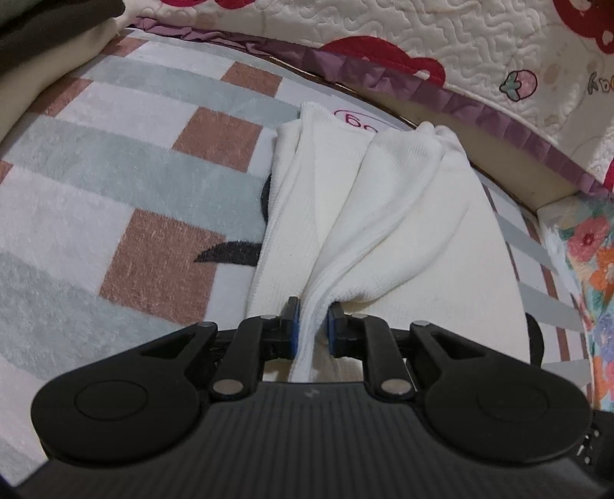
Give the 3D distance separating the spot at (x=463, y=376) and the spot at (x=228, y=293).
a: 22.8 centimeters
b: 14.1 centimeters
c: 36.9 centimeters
b
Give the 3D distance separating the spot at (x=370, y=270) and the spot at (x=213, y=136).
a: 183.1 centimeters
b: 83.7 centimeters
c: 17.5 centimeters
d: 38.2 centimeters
c
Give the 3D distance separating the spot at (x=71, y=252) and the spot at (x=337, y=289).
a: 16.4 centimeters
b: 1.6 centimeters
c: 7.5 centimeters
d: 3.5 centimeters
a
